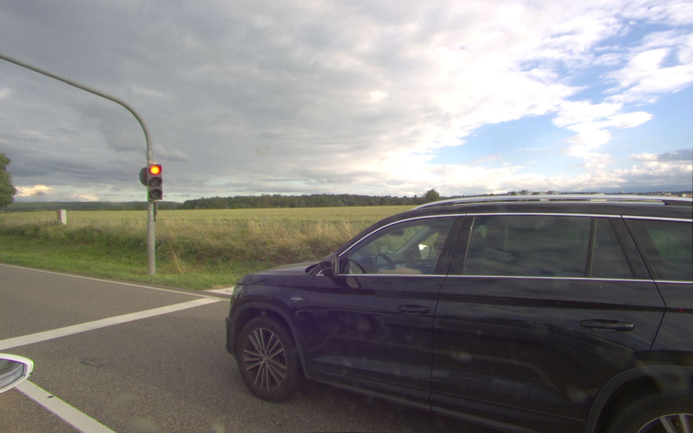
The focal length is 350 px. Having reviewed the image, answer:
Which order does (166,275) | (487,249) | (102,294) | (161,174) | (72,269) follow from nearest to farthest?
(487,249) → (102,294) → (166,275) → (161,174) → (72,269)

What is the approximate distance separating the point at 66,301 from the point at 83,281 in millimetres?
3019

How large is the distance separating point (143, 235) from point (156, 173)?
7.76 metres

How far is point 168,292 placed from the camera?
811 centimetres

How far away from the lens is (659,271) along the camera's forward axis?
5.76 ft

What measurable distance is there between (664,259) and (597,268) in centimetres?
28

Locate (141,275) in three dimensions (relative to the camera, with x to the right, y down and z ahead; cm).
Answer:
(-592, 146, 1023)

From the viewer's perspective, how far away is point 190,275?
10929 millimetres

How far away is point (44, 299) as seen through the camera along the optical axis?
730 cm

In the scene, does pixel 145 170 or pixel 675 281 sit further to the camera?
pixel 145 170

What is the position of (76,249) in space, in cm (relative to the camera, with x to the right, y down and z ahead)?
(-1567, 148, 2054)

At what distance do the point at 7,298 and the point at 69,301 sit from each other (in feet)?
4.95

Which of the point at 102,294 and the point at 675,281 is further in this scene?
the point at 102,294

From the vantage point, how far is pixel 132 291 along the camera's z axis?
26.8ft

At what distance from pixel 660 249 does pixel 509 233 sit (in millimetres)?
707

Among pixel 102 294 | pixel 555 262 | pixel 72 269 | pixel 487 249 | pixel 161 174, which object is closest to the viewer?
pixel 555 262

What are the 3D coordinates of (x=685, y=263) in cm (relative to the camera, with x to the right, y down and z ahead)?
(172, 20, 180)

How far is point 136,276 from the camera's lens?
10353 mm

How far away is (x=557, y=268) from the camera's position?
7.21 feet

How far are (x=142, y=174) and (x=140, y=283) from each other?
3.87m

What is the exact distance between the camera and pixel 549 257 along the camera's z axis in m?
2.15

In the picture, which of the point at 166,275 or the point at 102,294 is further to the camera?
the point at 166,275

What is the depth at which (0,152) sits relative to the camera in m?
36.6
